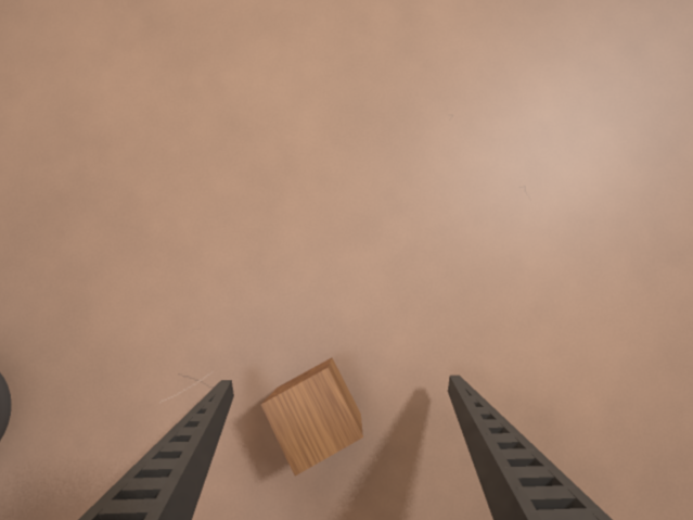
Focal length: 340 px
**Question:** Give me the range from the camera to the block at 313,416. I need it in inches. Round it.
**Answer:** approx. 4 in

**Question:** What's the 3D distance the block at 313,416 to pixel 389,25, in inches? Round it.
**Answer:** approx. 7 in

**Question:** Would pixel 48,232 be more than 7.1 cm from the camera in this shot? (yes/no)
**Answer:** yes

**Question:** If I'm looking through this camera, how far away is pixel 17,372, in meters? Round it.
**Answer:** approx. 0.14 m

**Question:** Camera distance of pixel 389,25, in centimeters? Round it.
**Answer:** approx. 16 cm

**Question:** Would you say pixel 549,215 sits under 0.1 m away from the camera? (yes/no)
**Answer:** no

